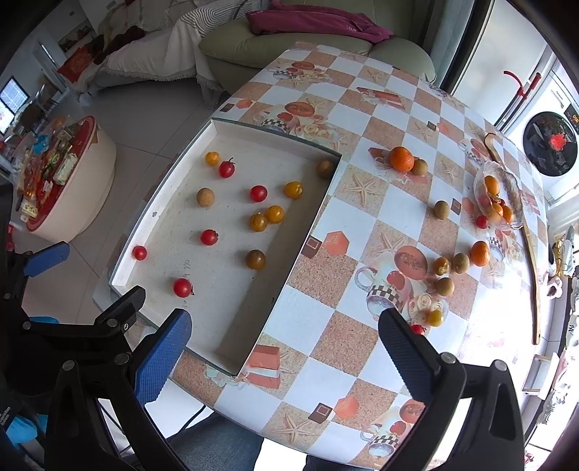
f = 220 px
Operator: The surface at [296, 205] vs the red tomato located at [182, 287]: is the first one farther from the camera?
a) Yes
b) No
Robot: a
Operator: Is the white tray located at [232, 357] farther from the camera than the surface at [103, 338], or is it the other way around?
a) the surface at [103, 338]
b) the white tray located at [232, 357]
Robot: b
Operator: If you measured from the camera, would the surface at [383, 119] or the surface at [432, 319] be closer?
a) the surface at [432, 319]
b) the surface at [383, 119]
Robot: a
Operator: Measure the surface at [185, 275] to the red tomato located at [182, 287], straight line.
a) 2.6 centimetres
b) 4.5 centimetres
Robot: a
